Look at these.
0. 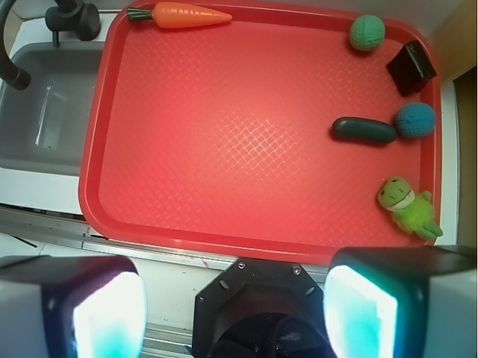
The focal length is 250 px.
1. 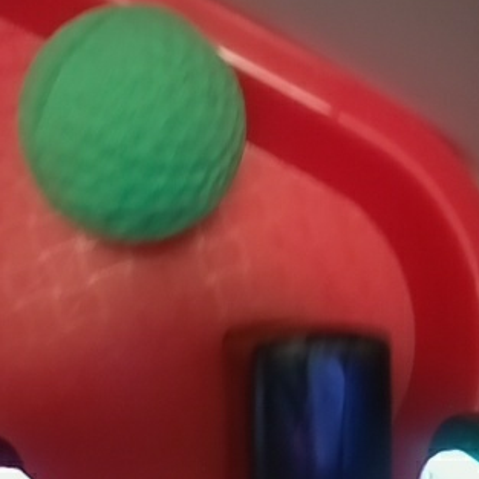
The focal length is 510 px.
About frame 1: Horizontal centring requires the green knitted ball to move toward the right.
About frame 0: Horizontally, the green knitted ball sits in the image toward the right.
